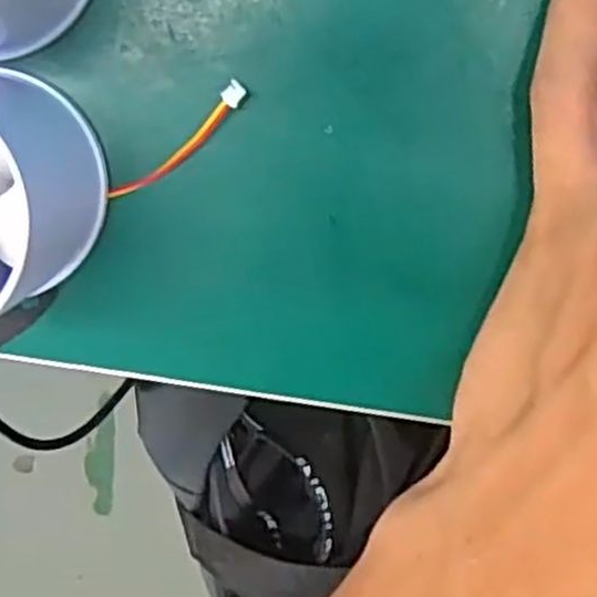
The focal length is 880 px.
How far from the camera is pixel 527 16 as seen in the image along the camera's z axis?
7.74 inches

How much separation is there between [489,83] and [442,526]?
0.10m

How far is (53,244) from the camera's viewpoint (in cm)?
19.8

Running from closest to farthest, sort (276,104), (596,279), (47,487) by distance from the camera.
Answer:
(596,279) → (276,104) → (47,487)

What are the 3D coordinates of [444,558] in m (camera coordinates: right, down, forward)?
(0.031, 0.055, 0.198)

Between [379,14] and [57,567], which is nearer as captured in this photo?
[379,14]

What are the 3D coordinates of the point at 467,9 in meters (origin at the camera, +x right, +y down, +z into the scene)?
(0.038, -0.065, 0.197)

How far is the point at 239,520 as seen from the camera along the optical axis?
0.39 meters

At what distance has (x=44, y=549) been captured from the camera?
1.03m

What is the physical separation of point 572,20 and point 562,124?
2.2 centimetres

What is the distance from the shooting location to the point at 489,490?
19.5 cm

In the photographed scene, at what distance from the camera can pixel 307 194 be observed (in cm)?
21.0

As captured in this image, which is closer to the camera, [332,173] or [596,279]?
[596,279]

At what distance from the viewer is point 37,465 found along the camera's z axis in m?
1.02

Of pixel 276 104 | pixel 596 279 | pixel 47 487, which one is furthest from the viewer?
pixel 47 487

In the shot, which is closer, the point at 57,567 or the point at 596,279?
the point at 596,279

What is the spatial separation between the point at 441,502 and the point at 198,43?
0.12 metres

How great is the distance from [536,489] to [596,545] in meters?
0.01

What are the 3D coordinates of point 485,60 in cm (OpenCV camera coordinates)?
(4.2, -5.4, 20.0)

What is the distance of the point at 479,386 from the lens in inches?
8.06

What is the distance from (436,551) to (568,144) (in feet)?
0.30

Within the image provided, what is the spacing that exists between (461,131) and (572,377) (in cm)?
6.0

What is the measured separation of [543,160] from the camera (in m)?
0.19
